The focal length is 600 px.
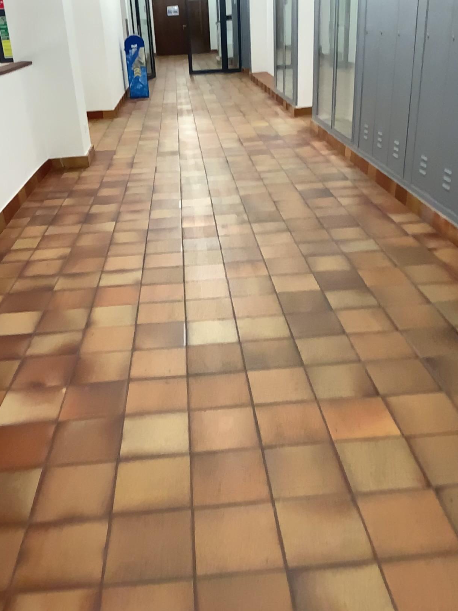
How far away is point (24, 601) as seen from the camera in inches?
61.5

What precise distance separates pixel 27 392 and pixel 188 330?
81 centimetres

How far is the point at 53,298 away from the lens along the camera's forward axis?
330 cm

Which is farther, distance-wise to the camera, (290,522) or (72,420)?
(72,420)

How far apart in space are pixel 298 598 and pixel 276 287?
1.98 meters

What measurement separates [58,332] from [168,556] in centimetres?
153

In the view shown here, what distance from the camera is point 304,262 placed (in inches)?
144

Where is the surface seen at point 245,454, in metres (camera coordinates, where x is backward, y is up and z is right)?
(-2.07, -0.51, 0.06)

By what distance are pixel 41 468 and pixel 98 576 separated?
523 millimetres

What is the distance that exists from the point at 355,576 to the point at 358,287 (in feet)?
6.31

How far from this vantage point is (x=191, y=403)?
2.36 m

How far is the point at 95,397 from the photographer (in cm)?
242

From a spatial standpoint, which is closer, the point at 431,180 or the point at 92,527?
the point at 92,527

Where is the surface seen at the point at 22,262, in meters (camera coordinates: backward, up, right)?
(-3.85, 0.28, -1.33)

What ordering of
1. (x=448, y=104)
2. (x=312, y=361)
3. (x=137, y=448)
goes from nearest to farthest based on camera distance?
(x=137, y=448) < (x=312, y=361) < (x=448, y=104)

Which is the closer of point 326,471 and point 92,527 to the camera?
point 92,527

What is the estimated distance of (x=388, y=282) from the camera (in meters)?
3.36

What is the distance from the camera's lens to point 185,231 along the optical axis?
168 inches

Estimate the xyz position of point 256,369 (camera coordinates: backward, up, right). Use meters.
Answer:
(-2.56, -0.27, 0.12)

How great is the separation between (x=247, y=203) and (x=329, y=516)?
334 centimetres

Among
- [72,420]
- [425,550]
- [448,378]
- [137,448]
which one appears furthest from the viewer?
[448,378]

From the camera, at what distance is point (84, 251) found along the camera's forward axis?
3984 millimetres

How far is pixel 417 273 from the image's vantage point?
3455mm
